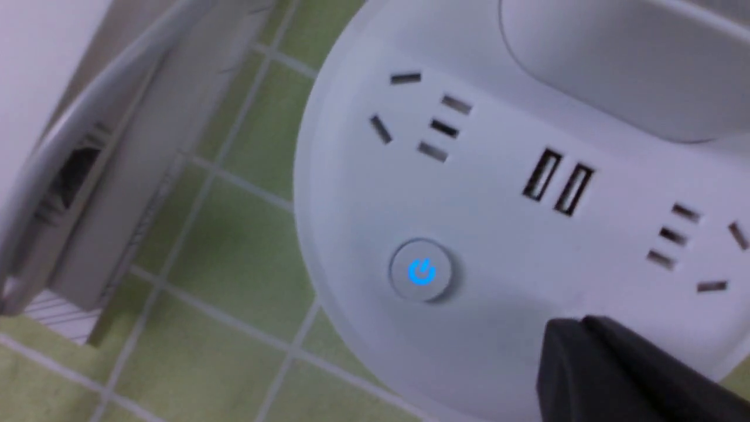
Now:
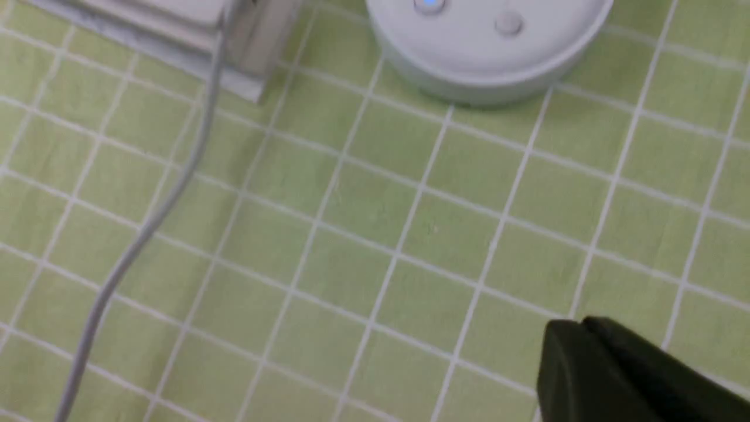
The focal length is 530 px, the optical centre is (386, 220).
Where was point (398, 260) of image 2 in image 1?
out of view
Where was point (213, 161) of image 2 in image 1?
out of view
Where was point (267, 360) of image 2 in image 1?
out of view
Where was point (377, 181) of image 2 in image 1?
out of view
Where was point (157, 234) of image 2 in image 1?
out of view
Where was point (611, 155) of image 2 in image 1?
out of view
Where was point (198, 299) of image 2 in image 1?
out of view
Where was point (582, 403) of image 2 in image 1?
on the gripper
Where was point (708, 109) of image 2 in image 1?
out of view
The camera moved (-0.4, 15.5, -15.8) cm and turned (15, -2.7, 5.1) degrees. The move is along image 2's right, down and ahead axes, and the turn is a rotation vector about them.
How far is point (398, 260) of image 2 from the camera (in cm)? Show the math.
In image 1: out of view, so can't triangulate
Estimated depth ~ 29.0 cm
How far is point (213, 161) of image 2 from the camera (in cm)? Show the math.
In image 1: out of view, so can't triangulate
Estimated depth ~ 30.9 cm
